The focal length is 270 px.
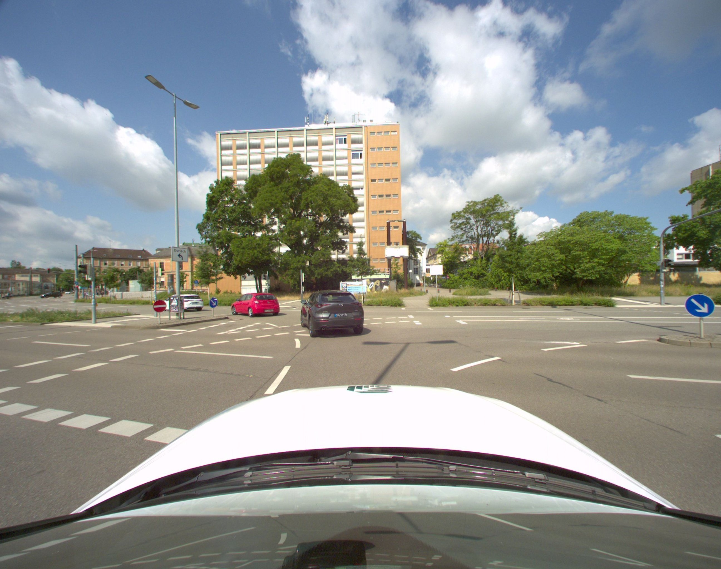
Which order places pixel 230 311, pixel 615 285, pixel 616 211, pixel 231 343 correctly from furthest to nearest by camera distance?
pixel 615 285 → pixel 616 211 → pixel 230 311 → pixel 231 343

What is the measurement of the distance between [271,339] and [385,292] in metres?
25.1

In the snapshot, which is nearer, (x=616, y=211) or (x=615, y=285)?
(x=616, y=211)

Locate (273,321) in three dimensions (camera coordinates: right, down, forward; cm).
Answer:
(-470, 194, 1382)

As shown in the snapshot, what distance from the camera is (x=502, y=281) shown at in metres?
40.4

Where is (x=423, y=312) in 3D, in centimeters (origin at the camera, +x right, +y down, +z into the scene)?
(375, 188, 1740)

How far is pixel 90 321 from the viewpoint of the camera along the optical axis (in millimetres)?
15844

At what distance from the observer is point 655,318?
38.9 ft

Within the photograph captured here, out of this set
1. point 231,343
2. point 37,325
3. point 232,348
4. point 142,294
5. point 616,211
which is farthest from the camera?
point 142,294

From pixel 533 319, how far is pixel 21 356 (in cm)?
1750

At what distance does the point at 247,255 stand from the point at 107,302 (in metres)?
28.2

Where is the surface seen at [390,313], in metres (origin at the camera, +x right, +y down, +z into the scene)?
(1.62, 1.90, 17.15)

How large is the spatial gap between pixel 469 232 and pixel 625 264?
95.5ft

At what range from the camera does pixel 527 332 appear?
8.72m

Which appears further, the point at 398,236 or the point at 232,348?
the point at 398,236

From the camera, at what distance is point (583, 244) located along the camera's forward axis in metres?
23.2

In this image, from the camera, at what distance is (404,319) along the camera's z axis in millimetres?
13542

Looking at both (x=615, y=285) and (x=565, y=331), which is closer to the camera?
(x=565, y=331)

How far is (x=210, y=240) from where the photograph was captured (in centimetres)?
3770

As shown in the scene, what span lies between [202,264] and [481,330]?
29492 millimetres

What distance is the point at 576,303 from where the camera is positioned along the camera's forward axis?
19.4m

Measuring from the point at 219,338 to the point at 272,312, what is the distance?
7233 millimetres

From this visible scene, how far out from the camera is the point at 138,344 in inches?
323
